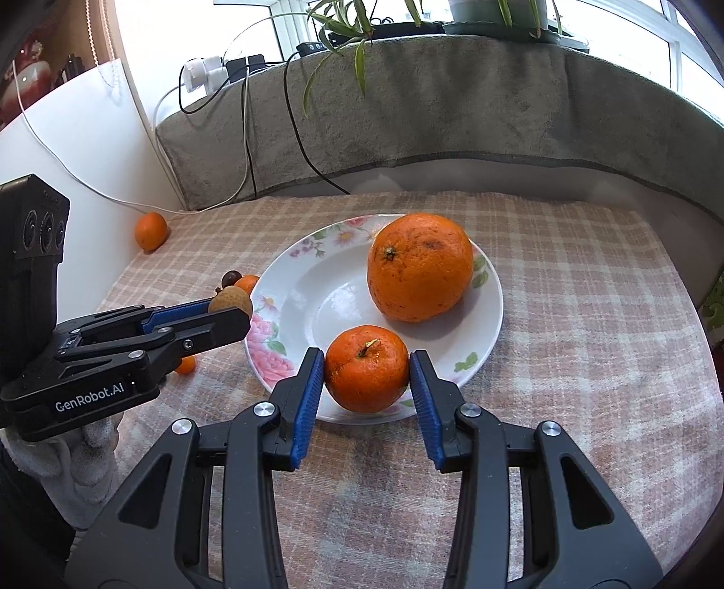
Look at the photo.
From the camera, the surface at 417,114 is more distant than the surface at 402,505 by 16.4 cm.
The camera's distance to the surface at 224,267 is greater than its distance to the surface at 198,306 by 14.7 cm.
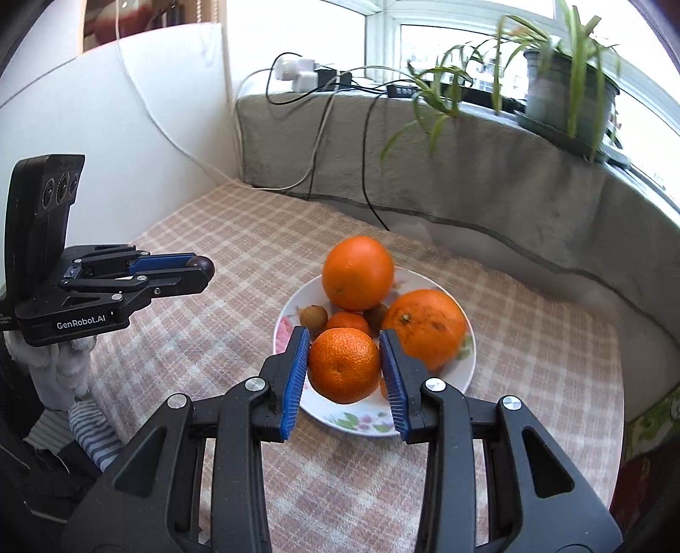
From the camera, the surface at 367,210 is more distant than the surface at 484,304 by 13.8 cm.
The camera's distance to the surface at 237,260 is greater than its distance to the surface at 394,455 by 18.1 cm.
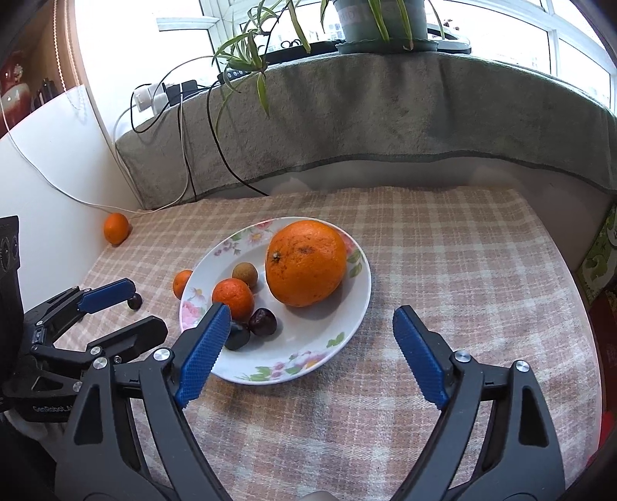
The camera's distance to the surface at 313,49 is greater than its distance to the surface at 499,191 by 4.7 cm.
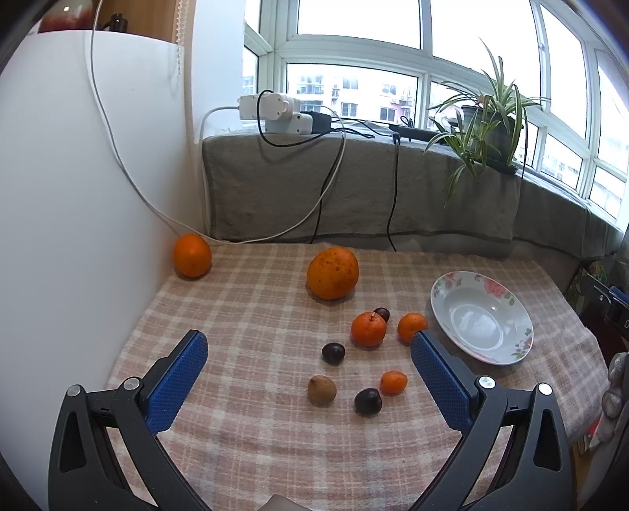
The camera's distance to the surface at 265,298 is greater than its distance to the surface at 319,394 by 12.9 cm.
